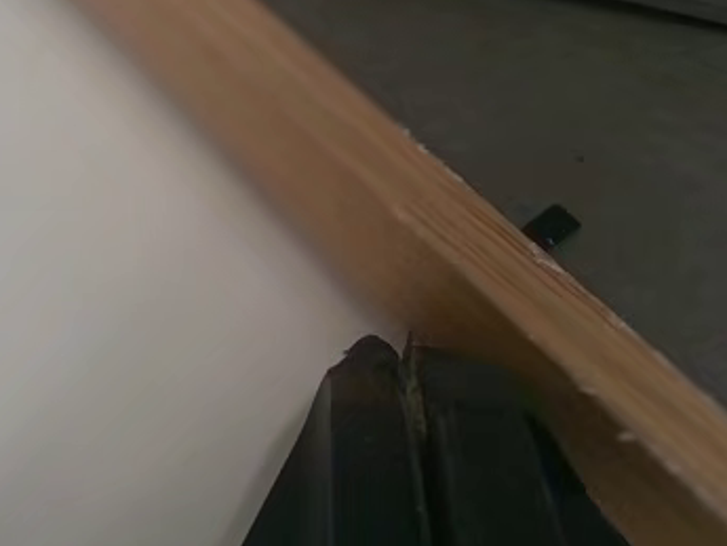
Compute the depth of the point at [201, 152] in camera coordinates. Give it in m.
0.131 m
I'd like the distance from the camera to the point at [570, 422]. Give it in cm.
8.7 cm
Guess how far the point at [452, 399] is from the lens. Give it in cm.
7.5 cm
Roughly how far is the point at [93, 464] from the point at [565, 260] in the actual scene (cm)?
6.2 cm
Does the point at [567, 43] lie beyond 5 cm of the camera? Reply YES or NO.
YES
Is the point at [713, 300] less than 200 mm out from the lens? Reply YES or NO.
YES
